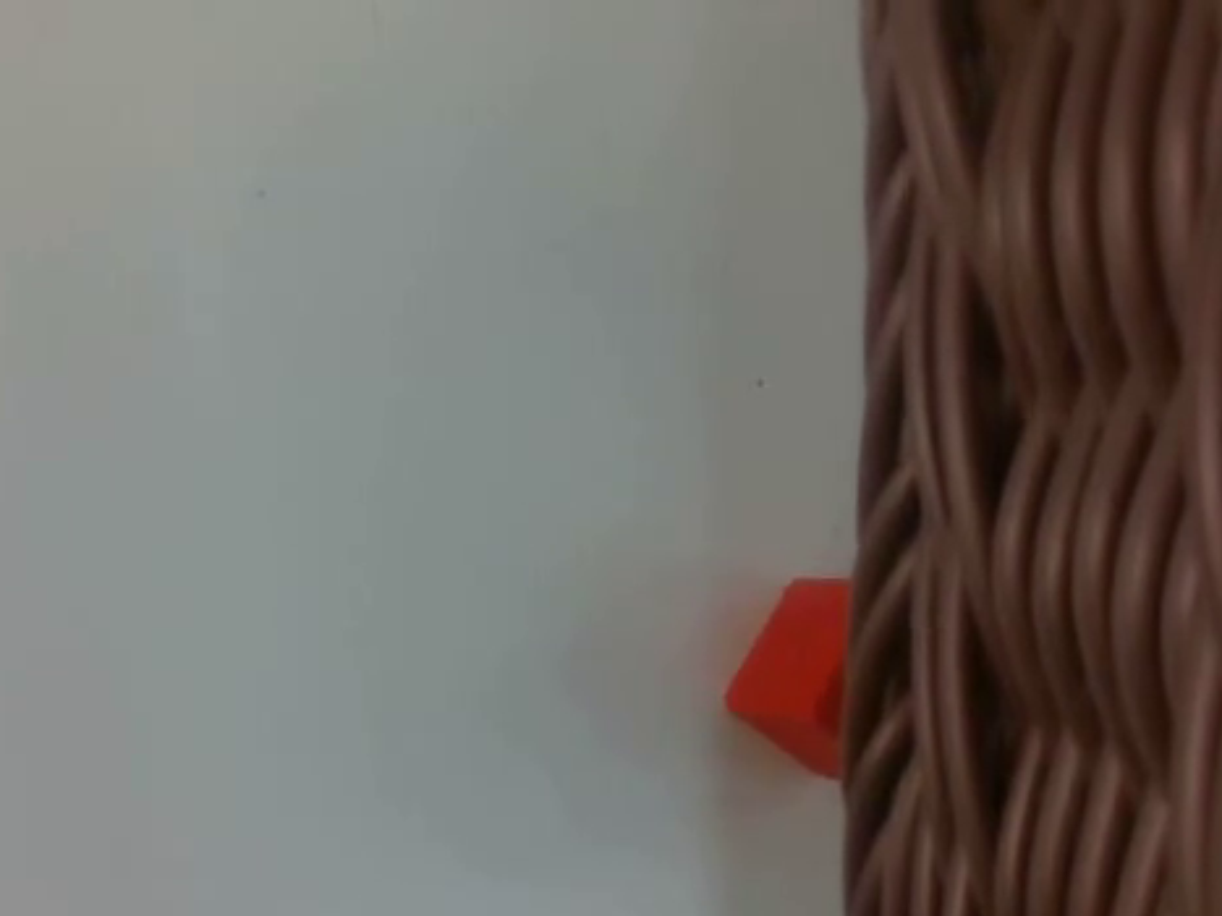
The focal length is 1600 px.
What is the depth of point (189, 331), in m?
0.28
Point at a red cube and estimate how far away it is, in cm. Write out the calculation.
Position in the image: (796, 676)
Endpoints: (783, 752), (791, 585)
Span in pixels = sqrt((791 - 783)^2 + (752 - 585)^2) = 167 px
Real span ≈ 3.3 cm
Depth = focal length * real span / span in pixels = 1600 * 3.3 / 167 = 31.6 cm
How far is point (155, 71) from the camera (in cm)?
27.5
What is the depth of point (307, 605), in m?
0.29
